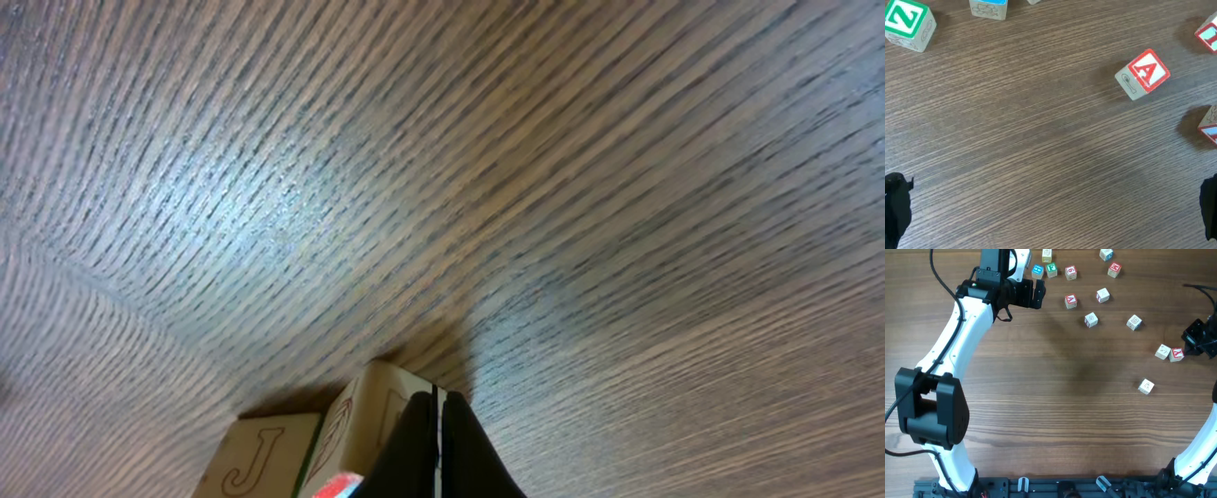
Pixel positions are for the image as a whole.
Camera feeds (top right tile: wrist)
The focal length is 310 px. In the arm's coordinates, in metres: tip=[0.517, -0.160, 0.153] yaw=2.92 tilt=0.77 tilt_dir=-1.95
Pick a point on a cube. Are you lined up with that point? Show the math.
Cube: pixel (1143, 72)
Where the gripper would land, going straight down: (1028, 179)
Offset right in the image ≈ 0.091 m
Offset up in the image ≈ 0.087 m
Image right, in the arm's axes = (cos(yaw), sin(yaw)) = (cos(2.92), sin(2.92)) = (-0.976, 0.220)
Image up, in the arm's axes = (-sin(yaw), cos(yaw)) = (-0.220, -0.976)
Move = offset right * image right + offset up * image up = 0.091 * (-0.976, 0.220) + 0.087 * (-0.220, -0.976) = (-0.108, -0.065) m
Target = tip + move = (0.517, -0.160) + (-0.108, -0.065) = (0.409, -0.225) m
Distance to move = sqrt((-0.108)^2 + (-0.065)^2) = 0.126 m
Lined up (within 0.02 m)? 0.126 >= 0.02, so no
